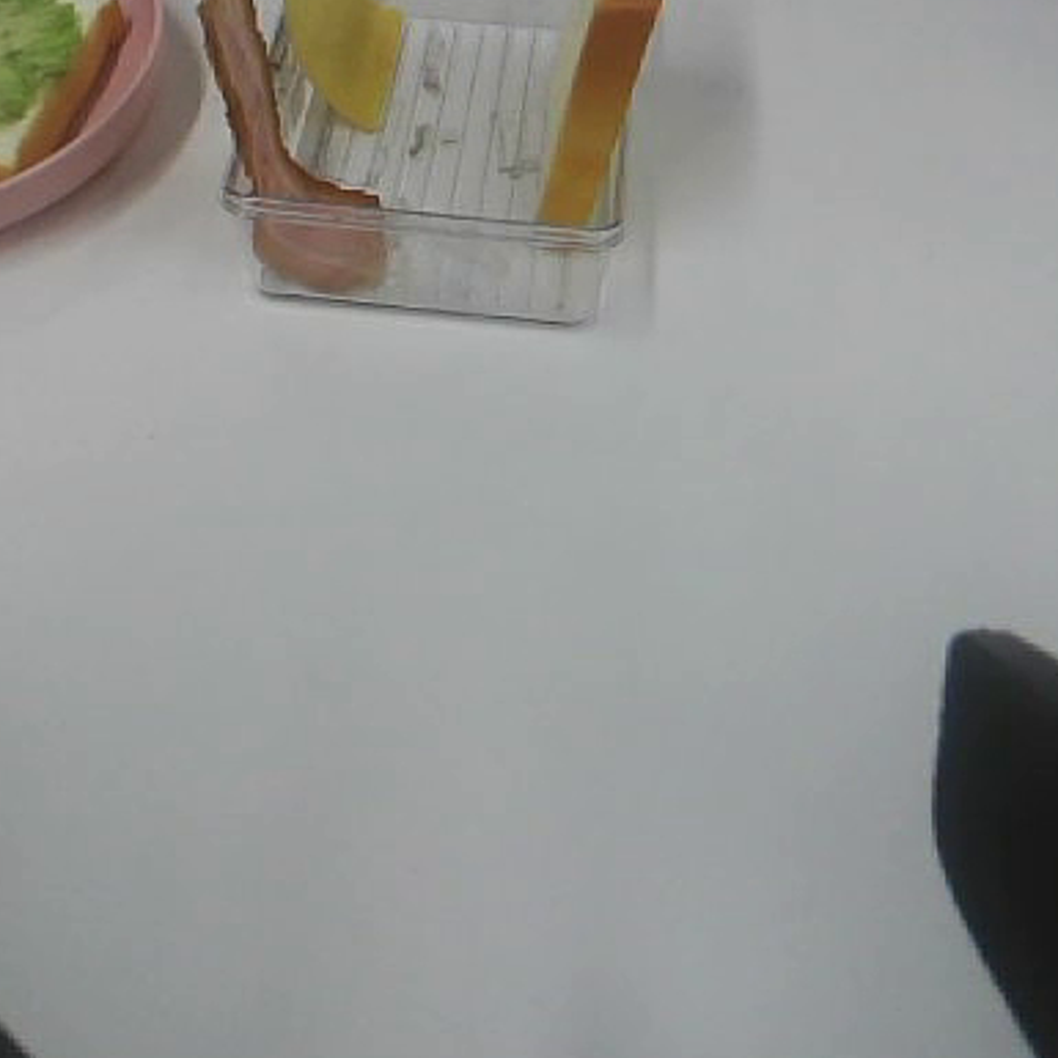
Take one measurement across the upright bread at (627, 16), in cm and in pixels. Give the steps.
Real span ~ 2.3 cm
Endpoints: (582, 4), (654, 23)
Apparent span = sqrt((654 - 582)**2 + (23 - 4)**2) = 74 px
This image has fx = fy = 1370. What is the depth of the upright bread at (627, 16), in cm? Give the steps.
Depth = focal length * real span / apparent span = 1370 * 2.3 / 74 = 42.6 cm
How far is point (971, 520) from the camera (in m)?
0.43
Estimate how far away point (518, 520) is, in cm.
42.6
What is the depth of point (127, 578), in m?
0.41
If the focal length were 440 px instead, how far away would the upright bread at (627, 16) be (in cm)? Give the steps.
Depth = focal length * real span / apparent span = 440 * 2.3 / 74 = 13.7 cm
